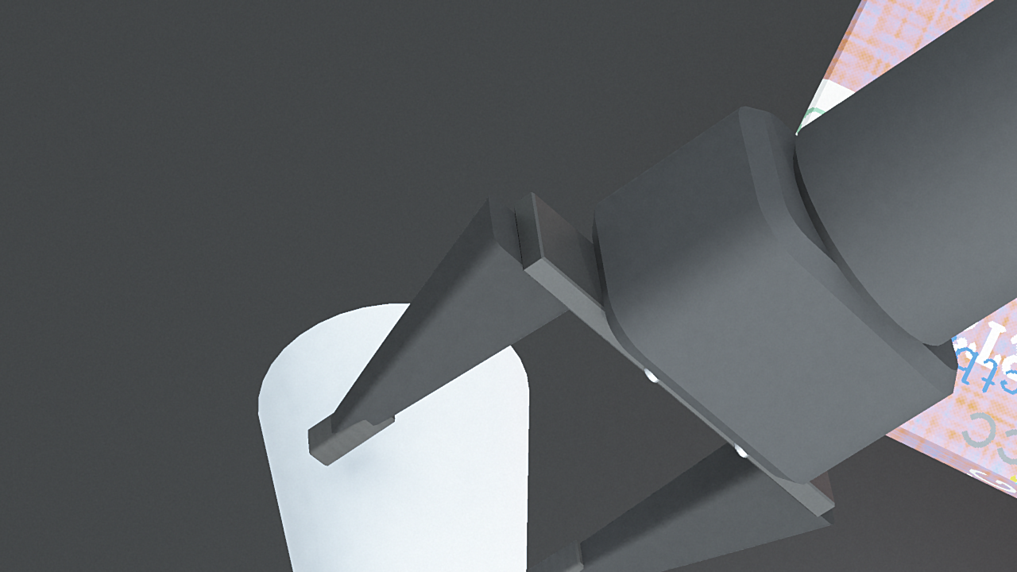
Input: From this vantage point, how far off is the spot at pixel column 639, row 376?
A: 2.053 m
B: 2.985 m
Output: A: 2.053 m
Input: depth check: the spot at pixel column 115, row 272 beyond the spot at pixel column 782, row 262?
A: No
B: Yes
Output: B: Yes
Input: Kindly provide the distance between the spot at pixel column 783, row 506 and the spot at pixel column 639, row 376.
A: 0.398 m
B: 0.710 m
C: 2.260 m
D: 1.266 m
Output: D: 1.266 m
